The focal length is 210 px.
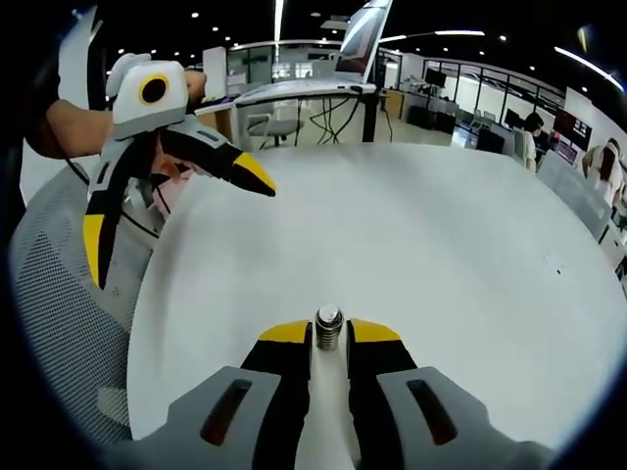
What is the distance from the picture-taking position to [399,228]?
9.61 inches

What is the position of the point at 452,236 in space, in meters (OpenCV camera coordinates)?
(0.171, 0.006, 0.234)

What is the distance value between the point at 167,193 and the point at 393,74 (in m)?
5.41

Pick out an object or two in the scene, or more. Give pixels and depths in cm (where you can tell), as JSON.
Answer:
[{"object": "grey mesh chair", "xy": [69, 324]}, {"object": "metal pin", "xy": [329, 321], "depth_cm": 11.2}]

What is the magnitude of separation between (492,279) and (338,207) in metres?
0.22

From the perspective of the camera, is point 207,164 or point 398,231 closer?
point 207,164

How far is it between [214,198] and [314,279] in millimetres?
217

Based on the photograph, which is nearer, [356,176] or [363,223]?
[363,223]

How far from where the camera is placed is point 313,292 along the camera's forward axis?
0.585 feet

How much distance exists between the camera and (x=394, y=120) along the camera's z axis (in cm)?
397.5

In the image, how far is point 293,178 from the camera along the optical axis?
0.34 m

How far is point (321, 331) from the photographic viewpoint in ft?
0.38

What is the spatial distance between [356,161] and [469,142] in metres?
4.76

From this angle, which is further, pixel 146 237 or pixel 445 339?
pixel 146 237

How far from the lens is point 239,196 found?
0.30 meters

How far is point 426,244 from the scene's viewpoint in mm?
223

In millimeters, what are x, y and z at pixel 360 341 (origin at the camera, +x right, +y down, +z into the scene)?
(17, 49, 82)

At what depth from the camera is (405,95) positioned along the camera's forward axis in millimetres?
3518
